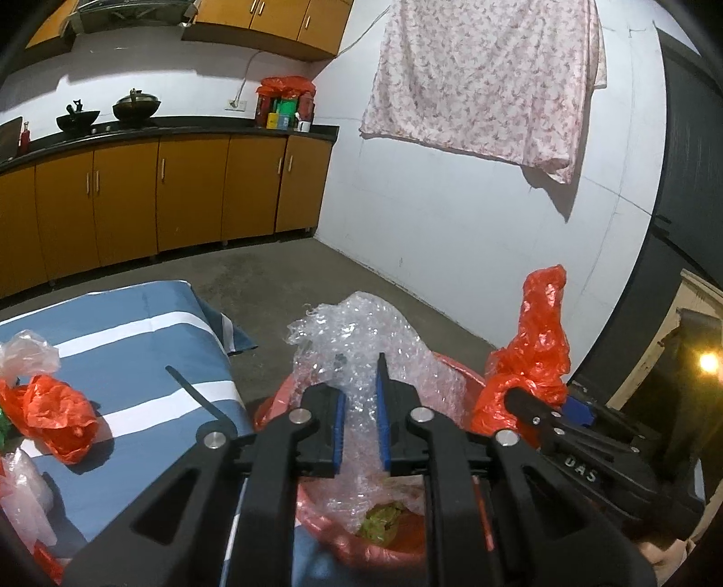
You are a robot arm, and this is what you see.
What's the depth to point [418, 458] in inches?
2.6
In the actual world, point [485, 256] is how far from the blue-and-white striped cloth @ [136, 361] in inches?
51.8
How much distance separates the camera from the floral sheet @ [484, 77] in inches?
36.4
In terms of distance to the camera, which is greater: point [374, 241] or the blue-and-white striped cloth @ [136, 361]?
point [374, 241]
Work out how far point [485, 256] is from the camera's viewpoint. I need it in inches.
47.6
